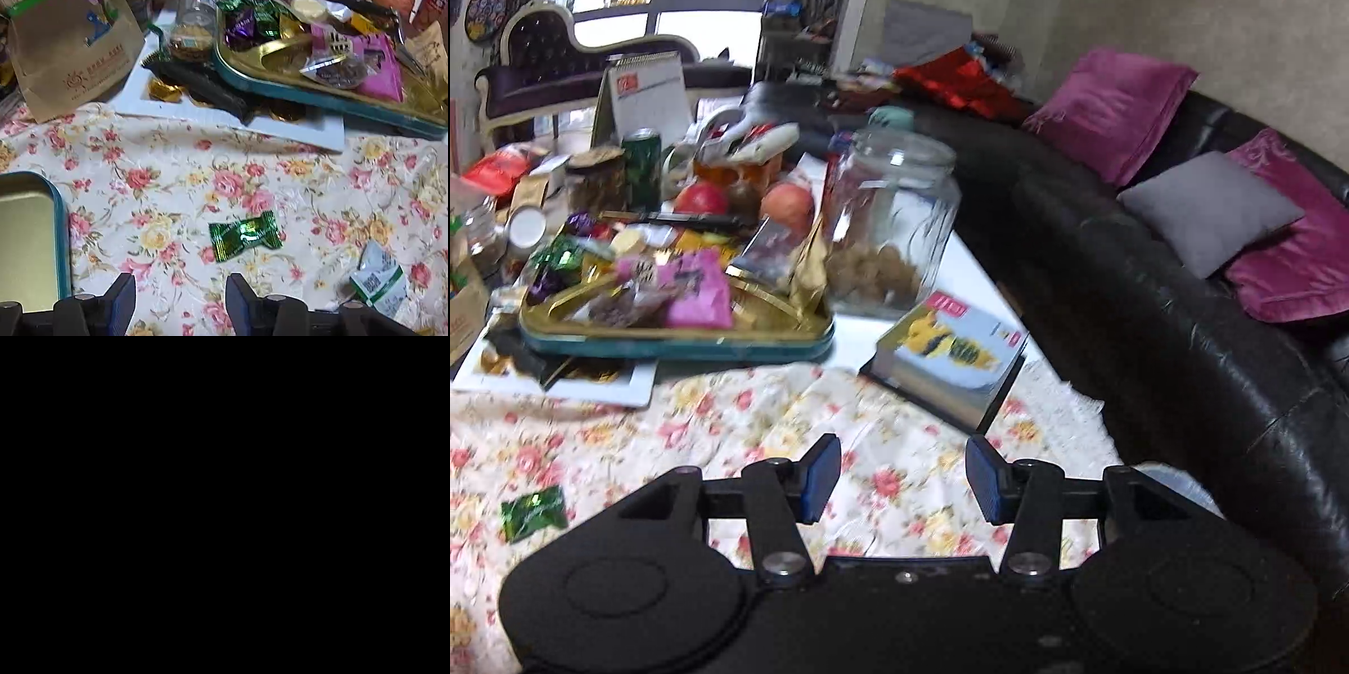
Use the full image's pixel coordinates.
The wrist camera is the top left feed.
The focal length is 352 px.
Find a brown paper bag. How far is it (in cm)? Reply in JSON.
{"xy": [67, 34], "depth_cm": 29.9}
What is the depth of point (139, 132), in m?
0.310
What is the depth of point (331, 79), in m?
0.276
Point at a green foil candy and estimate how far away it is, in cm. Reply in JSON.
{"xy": [245, 233], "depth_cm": 27.3}
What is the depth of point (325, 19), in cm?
31.5
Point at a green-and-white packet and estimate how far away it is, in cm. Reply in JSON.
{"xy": [378, 281], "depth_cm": 23.4}
